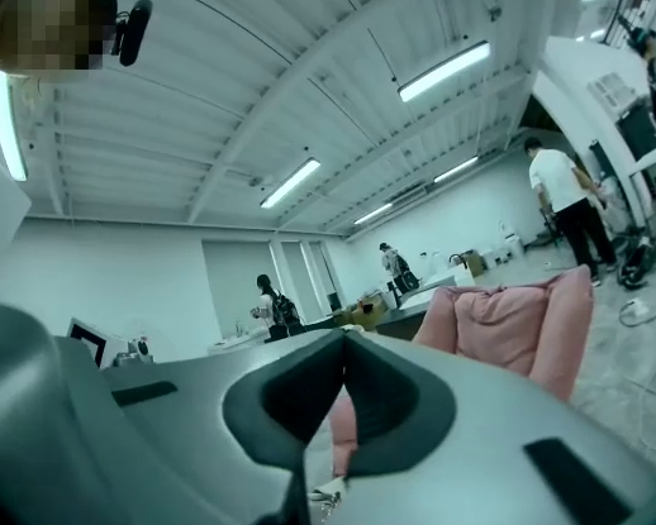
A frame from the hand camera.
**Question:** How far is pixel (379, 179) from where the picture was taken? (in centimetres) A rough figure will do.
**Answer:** 378 cm.

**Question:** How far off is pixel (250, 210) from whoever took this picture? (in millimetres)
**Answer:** 3430 mm from the camera.

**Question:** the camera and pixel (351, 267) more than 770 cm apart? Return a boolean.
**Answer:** false

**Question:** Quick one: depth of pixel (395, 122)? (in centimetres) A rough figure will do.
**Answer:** It's roughly 219 cm from the lens.

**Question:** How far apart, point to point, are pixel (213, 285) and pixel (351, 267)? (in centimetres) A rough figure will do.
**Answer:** Estimated: 314 cm.

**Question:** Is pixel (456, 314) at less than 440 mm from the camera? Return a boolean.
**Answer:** false

